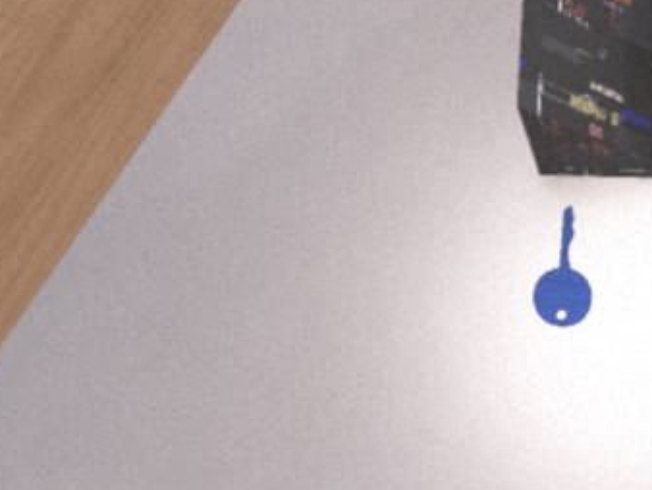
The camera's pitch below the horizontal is 71 deg.
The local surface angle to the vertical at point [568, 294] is 90 deg.
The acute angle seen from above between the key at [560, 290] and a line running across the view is 80 deg.
